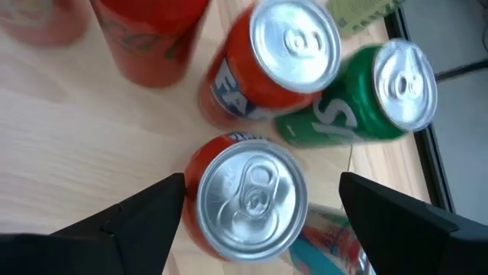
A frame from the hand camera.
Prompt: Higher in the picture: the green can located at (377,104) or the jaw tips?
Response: the green can located at (377,104)

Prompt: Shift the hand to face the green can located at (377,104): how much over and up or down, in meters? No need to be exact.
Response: right: 0.07 m, up: 0.02 m

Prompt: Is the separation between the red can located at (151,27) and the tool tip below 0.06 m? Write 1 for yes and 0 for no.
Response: 0

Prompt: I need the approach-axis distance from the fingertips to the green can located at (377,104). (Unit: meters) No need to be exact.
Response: 0.05 m

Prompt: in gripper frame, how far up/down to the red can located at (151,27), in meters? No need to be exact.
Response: up: 0.06 m

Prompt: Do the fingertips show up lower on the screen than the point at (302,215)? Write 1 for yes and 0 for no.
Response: 0

